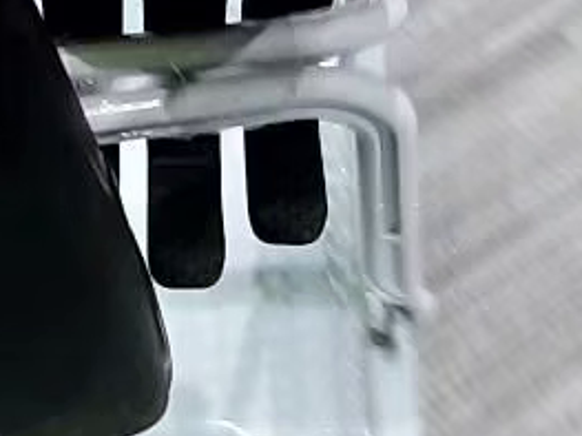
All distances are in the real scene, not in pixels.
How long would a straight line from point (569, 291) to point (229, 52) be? 64.7 cm
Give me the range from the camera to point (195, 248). 12.9 cm
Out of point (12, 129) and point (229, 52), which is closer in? point (12, 129)
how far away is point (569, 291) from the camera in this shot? 68.9 cm
